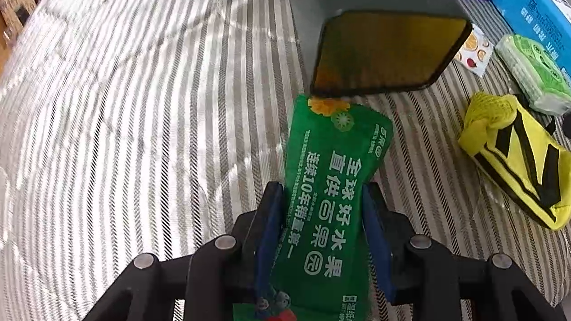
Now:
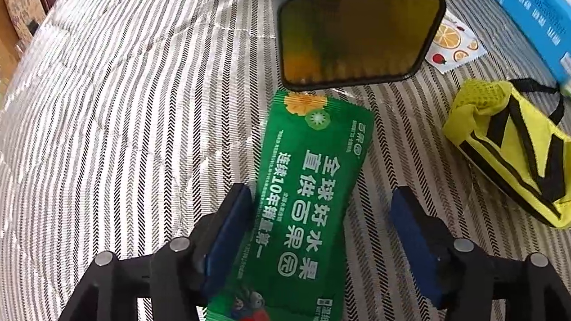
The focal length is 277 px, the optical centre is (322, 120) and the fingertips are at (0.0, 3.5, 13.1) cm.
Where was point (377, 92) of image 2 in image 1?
[397, 101]
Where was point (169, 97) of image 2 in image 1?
[189, 100]
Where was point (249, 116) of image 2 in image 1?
[278, 124]
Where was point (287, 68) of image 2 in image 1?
[318, 76]
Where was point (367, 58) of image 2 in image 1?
[389, 69]
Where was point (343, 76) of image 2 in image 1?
[366, 84]
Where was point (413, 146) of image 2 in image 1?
[430, 153]
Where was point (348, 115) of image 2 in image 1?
[371, 118]
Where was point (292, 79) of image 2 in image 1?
[319, 86]
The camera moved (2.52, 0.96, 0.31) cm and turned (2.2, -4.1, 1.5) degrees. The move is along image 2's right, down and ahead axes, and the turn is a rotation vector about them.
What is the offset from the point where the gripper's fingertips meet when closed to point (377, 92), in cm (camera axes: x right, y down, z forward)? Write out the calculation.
Match in image 1: (397, 101)
Lens distortion: small
With the camera's turn undone = (397, 101) rotated by (-2.2, 4.1, -1.5) degrees = (418, 109)
Disparity in x = 418 − 377 = 41 px
Pixels from centre = 418 − 322 = 96 px
Depth = (focal length × move right − pixels from centre × move ahead) ÷ disparity = (277 × 2.52 − 96 × 0.31) ÷ 41 = (698.04 − 29.76) ÷ 41 = 668.28 ÷ 41 = 16.3 cm
Right of the camera = (x − centre x) × depth ÷ focal length = (377 − 322) × 16.3 ÷ 277 = 3.2 cm
Down from the camera = (y − centre y) × depth ÷ focal length = (92 − 120) × 16.3 ÷ 277 = -1.6 cm
Offset = (right, down, depth) − fingertips = (3.2, -1.6, 16.3) − (0.0, 3.5, 13.1) = (3.2, -5.1, 3.2) cm
Between the fingers? no
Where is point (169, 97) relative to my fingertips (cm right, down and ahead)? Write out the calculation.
Match in image 1: (189, 100)
Lens distortion: too large to triangulate
Estimated depth ≈ 14.5 cm
Right of the camera ≈ -9.0 cm
Down from the camera ≈ -1.4 cm
Offset = (right, down, depth) − fingertips = (-9.0, -1.4, 14.5) − (0.0, 3.5, 13.1) = (-9.0, -4.9, 1.4) cm
Between the fingers? no
